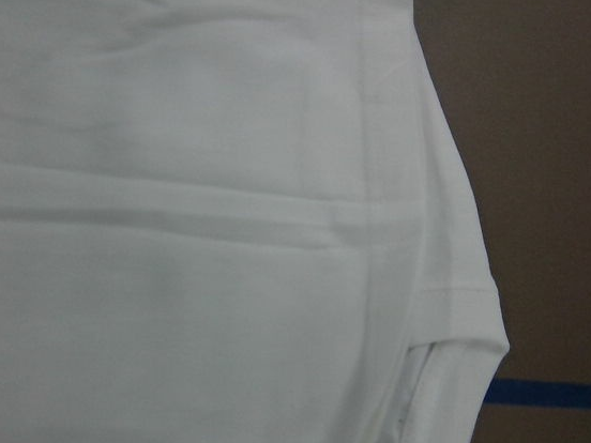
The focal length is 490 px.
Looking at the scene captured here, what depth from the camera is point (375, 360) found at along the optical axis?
0.18 metres

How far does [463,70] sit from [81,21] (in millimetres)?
158

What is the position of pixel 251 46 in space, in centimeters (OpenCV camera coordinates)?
(-1.8, -7.0, 20.1)

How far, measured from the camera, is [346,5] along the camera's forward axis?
0.703 ft

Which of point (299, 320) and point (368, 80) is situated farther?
point (368, 80)

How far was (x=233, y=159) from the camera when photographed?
0.19 m

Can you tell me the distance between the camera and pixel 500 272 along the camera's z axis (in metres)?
0.20

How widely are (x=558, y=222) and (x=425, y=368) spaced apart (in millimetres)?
89

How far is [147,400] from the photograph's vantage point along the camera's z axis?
0.16m

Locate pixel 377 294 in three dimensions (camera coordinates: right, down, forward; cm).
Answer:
(3.1, 2.8, 18.8)

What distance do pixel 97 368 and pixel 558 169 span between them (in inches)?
7.96

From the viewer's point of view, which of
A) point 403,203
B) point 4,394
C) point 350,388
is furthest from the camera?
point 403,203

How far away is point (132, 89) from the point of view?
186mm

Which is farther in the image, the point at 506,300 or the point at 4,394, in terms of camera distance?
the point at 506,300

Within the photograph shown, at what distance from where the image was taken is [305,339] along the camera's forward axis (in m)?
0.18

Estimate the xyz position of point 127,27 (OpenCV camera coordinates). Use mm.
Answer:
(-64, -74, 191)

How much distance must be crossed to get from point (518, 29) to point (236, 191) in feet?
0.51

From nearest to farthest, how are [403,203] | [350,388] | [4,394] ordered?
1. [4,394]
2. [350,388]
3. [403,203]

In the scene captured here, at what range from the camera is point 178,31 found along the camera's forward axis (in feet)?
0.64

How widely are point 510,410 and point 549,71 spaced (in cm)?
15.3

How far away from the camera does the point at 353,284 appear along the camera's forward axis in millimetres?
187

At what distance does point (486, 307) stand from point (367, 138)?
83 mm
